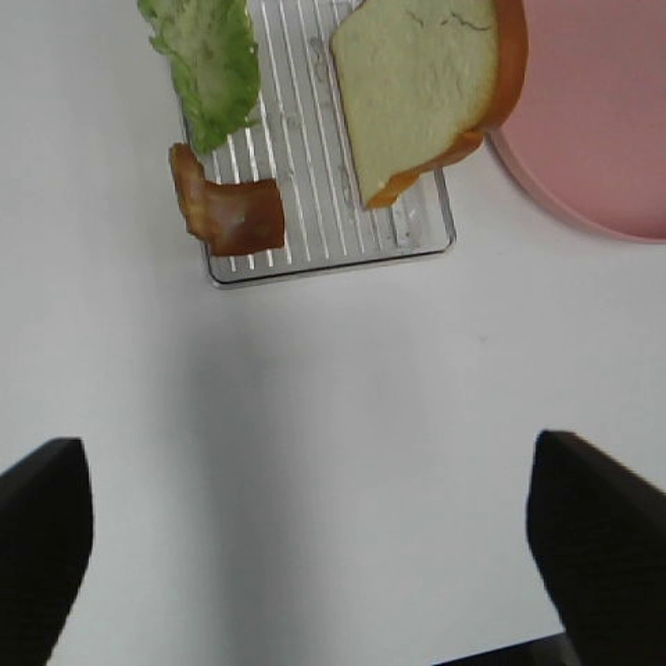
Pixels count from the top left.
[request] From the wrist camera, does the bread slice at (429, 68) show up left or right of the gripper?
[reply] Right for the bread slice at (429, 68).
[request] left/right + up/down from the gripper's centerline to the plate at (626, 135)
Report lengths in centimetres. A rough figure will do.
[reply] Roughly 21 centimetres right and 2 centimetres up.
[request] Question for the scene: gripper goes 60 centimetres ahead in its facing direction — is the tray at (297, 144) still beyond it?
[reply] No.
[request] The plate at (626, 135): how far in front of the fingers, along the direction the hand points? Report lengths in centimetres. A rough figure will do.
[reply] 34 centimetres more.
